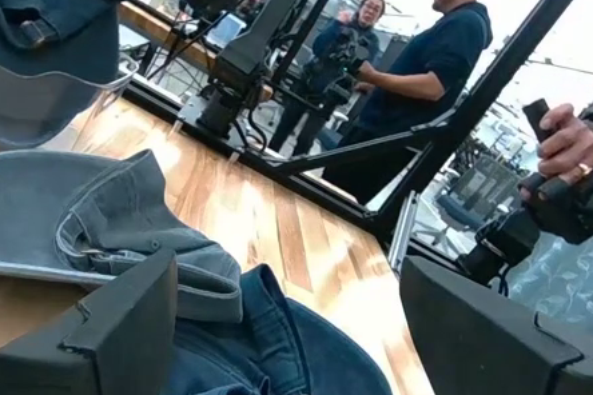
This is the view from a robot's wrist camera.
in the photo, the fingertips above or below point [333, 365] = above
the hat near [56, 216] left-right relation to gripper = left
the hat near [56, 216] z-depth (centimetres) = 33.7
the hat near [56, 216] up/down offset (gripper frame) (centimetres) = down 7.0
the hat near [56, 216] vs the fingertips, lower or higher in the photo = higher
